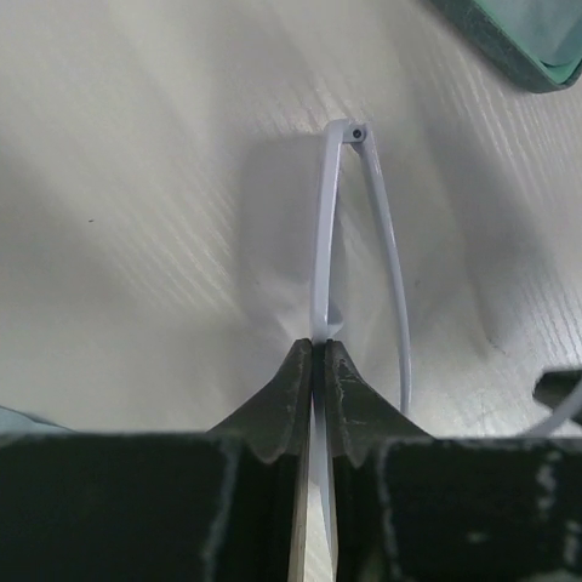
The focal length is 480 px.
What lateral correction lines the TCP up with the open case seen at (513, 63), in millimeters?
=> 70 millimeters right or so.
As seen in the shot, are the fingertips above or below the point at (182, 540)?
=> The fingertips appear above the point at (182, 540) in the shot.
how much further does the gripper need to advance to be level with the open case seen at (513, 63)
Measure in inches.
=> Around 3.5 inches to go.
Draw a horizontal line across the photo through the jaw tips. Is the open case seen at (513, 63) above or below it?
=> In the photo, the open case seen at (513, 63) is above the jaw tips.
